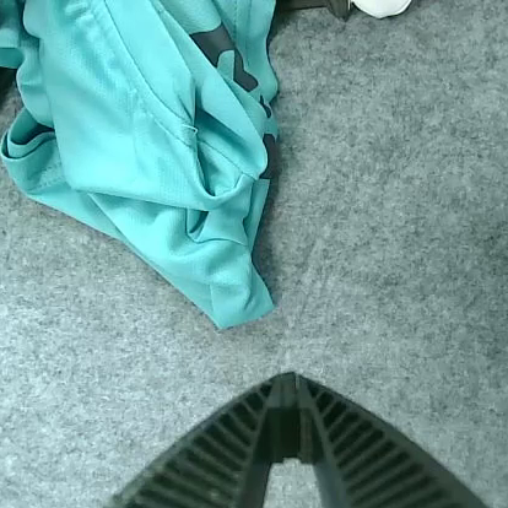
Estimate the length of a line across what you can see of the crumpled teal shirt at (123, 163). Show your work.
True size ≈ 12.0 cm
Endpoints: (5, 163), (268, 163)
Apparent size = 268 − 5 = 263 px
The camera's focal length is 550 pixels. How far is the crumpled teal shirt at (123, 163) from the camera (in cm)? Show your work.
Depth = focal length × true size / apparent size = 550 × 12.0 / 263 = 25.1 cm
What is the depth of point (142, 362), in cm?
27.4
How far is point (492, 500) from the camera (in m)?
0.27
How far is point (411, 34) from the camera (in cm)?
26.8
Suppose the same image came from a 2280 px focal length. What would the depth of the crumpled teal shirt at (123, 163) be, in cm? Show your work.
Depth = focal length × true size / apparent size = 2280 × 12.0 / 263 = 104.0 cm
